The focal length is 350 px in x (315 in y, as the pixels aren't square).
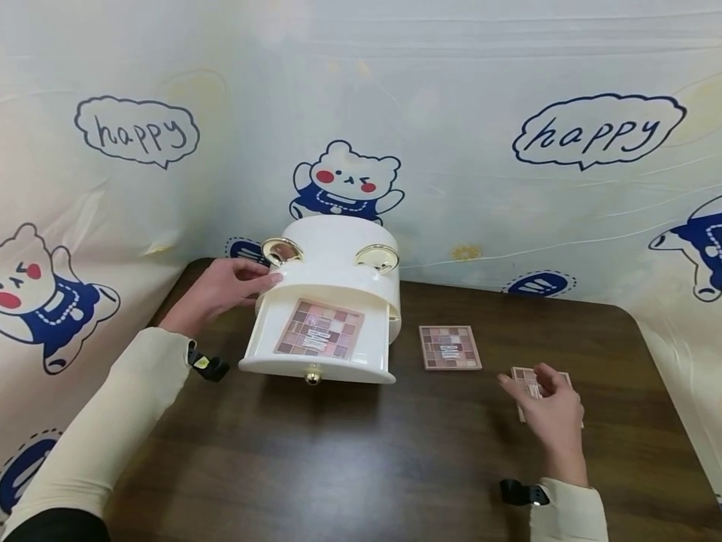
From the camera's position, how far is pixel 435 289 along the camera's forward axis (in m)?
0.84

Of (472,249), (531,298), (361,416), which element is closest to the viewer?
(361,416)

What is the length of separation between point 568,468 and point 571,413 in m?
0.07

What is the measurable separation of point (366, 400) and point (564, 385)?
0.31 m

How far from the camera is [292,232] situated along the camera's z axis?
61.5 cm

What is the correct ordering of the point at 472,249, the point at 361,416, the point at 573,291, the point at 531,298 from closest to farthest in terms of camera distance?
the point at 361,416 → the point at 472,249 → the point at 573,291 → the point at 531,298

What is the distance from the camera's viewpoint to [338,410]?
61.0cm

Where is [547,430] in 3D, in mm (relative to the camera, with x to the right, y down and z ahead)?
(231, 220, 443)

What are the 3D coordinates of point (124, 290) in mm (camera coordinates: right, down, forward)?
(-410, 38, 606)

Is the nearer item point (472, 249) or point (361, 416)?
point (361, 416)

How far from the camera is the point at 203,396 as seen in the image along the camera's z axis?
0.61m

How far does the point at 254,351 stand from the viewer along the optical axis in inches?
19.18

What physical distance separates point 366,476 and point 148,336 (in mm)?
388

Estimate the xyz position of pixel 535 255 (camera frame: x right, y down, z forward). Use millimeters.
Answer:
(338, -34, 692)

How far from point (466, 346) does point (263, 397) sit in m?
0.40

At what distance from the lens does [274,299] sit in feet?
1.78

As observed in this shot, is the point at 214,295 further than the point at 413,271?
No

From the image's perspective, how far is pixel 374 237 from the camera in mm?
599

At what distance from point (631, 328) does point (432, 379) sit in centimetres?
48.1

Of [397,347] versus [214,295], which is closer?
[214,295]

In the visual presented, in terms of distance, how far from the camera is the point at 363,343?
501mm

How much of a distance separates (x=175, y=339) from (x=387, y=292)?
289 mm

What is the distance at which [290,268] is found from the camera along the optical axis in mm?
540
